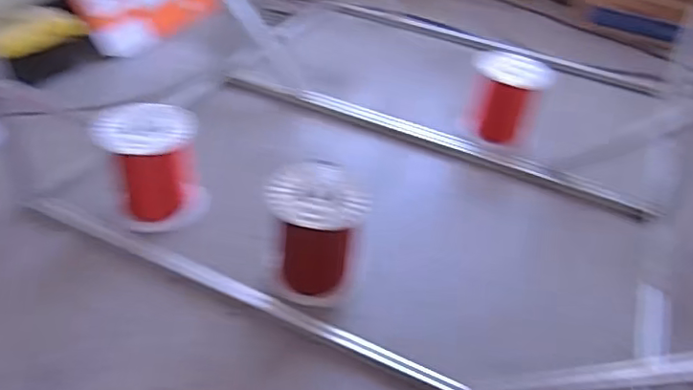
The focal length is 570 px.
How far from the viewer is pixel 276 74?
1.875 m

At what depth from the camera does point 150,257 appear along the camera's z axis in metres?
1.300

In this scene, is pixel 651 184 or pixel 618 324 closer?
pixel 618 324

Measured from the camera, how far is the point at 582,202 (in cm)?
154.9

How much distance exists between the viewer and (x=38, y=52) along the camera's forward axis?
1.750m

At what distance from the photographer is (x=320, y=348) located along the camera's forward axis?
1.195 meters

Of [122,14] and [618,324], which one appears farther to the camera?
[122,14]

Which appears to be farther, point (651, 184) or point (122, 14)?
point (122, 14)

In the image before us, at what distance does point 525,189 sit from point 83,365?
1198 mm

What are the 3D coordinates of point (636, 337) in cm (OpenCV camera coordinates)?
(62.8, 31.0, 124.6)

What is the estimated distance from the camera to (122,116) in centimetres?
130.8

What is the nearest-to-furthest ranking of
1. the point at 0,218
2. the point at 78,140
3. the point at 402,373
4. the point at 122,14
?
the point at 402,373, the point at 0,218, the point at 78,140, the point at 122,14

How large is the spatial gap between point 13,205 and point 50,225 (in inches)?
3.71

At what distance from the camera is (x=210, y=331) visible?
1223mm

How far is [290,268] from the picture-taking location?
127.3cm

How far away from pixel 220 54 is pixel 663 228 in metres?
1.429

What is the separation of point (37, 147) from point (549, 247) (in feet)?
4.391

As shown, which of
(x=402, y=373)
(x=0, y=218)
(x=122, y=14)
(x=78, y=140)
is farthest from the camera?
(x=122, y=14)

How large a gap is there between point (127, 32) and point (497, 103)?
124.8 cm

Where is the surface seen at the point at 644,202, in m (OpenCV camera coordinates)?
(0.782, 0.019, 1.507)

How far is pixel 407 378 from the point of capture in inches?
43.61

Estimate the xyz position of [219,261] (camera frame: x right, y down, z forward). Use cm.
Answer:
(-28.7, 15.1, 130.0)

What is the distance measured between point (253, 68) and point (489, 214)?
890 mm
